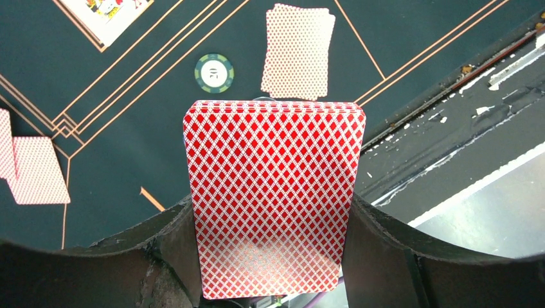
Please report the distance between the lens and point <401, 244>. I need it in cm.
7.5 centimetres.
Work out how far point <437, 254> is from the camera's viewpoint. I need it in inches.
2.5 inches.
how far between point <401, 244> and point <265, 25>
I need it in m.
0.264 metres.
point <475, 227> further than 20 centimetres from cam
Yes.
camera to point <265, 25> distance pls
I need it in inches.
11.1 inches.
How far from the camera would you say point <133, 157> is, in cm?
32.6 centimetres.
